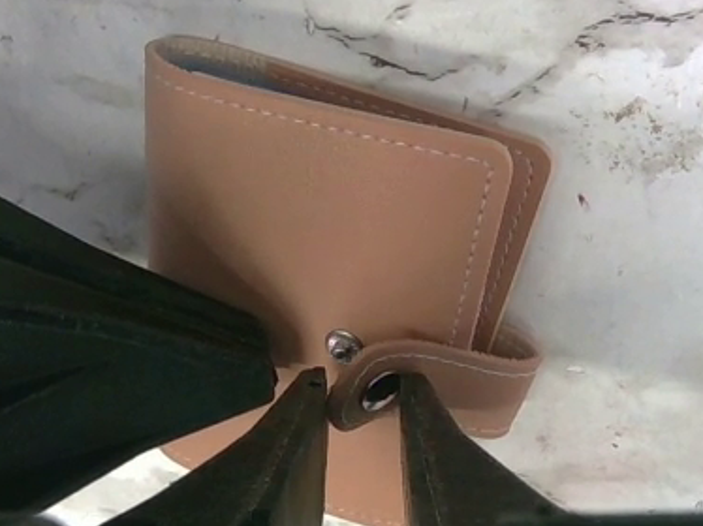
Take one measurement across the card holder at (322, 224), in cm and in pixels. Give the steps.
True span: about 8.6 cm
Edge pixels: (151, 240), (538, 359)
Span in pixels = sqrt((538 - 151)^2 + (359 - 240)^2) = 405 px
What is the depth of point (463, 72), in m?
0.135
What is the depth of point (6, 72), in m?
0.165
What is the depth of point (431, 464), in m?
0.095
